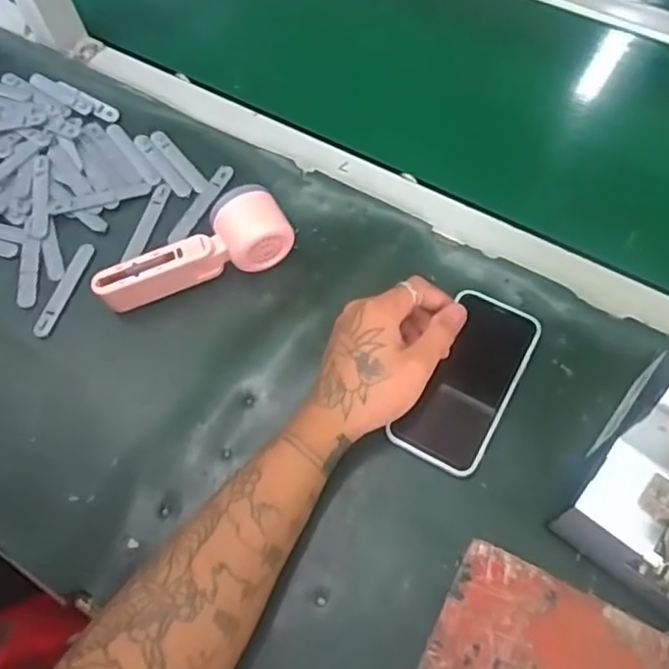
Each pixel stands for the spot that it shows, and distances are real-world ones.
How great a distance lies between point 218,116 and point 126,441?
34.3 centimetres

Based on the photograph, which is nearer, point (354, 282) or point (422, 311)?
point (422, 311)

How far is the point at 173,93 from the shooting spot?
67.1 centimetres

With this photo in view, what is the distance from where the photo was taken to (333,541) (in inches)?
18.44

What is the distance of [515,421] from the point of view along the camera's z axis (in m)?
0.487

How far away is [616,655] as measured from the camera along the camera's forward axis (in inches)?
15.17

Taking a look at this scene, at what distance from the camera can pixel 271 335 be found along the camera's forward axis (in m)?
0.538

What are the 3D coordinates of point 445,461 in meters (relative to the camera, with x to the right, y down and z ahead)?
(0.083, 0.095, 0.479)

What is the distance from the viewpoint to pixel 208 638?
38.7 centimetres

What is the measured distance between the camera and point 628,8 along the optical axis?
68.5 cm

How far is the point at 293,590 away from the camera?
45.4 cm

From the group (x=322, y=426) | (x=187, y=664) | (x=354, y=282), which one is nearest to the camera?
(x=187, y=664)

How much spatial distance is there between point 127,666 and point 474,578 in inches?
8.36

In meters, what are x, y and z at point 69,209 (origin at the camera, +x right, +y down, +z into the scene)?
(-0.247, -0.117, 0.596)

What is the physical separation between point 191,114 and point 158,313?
0.756 feet

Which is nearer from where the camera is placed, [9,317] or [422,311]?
[422,311]

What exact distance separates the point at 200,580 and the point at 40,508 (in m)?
0.163

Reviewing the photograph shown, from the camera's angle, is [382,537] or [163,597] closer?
[163,597]

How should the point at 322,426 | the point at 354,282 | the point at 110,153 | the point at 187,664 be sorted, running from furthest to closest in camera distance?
the point at 110,153 → the point at 354,282 → the point at 322,426 → the point at 187,664

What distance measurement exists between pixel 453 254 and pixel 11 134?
0.452 metres

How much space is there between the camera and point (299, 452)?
17.30 inches

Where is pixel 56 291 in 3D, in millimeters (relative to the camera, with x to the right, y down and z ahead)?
(-245, -38, 566)
